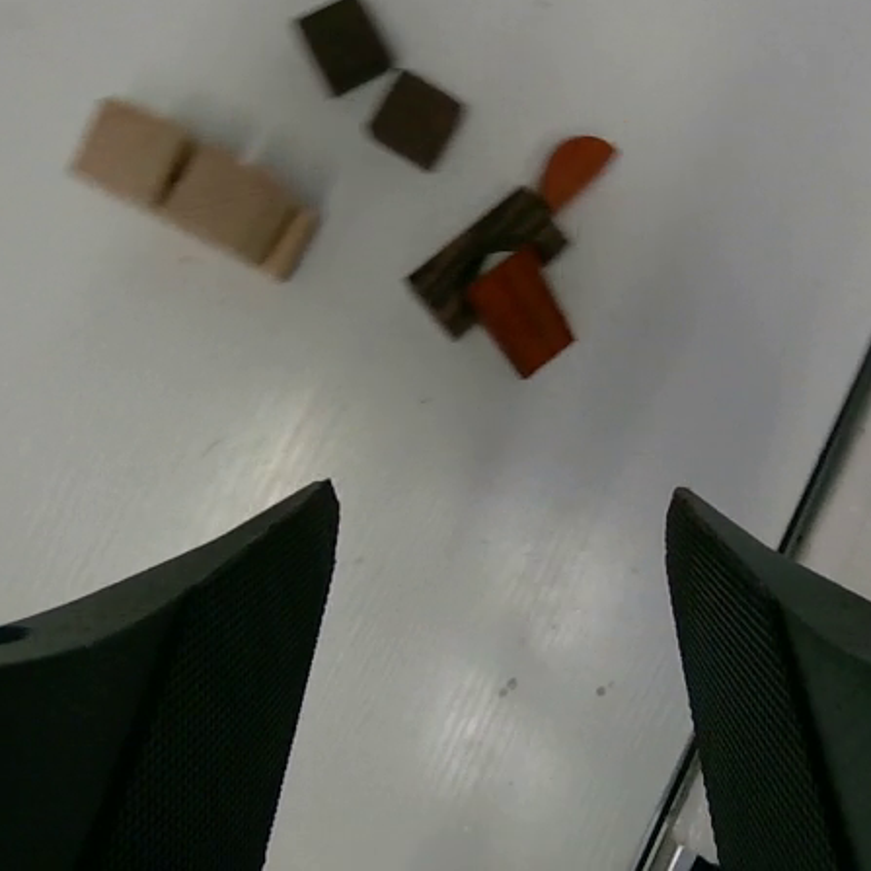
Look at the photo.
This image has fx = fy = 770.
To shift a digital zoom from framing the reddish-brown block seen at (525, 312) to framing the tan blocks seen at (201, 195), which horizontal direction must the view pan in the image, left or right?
left
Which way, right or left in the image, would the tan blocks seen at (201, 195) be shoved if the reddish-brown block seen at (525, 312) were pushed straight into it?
left
